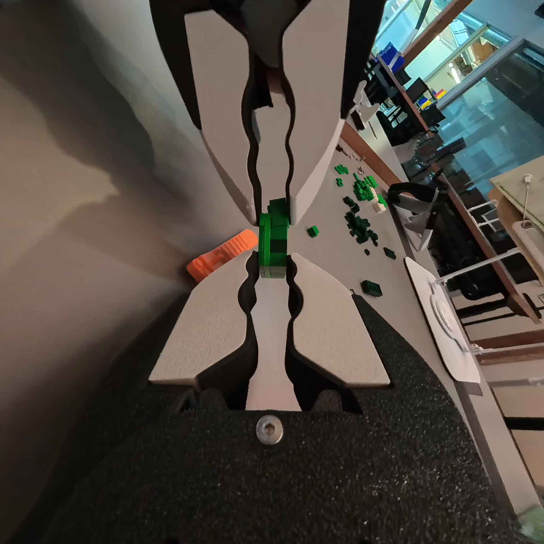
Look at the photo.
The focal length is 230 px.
[request] Estimate the camera's range to the assembly at (272, 244). I need it in cm. No need to be exact. Leave out the unit.
[reply] 13
[request] So how far is the assembly at (272, 244) from the orange brick separator at (220, 254)? I need it in cm. No need to be exact. Leave out the unit.
[reply] 5
[request] Need to know the nearer one: the orange brick separator at (220, 254) or point (125, 364).
[reply] point (125, 364)
[request] Is point (150, 161) at a shallower depth than point (359, 340)?
[reply] nope
[request] How far back from the lens is point (2, 460)? I need it in cm. No need to be exact. Leave out the unit.
[reply] 7
[request] Compute the depth of point (100, 91) in camera coordinates. I need it in cm. No need to be exact. Leave out the unit.
[reply] 16
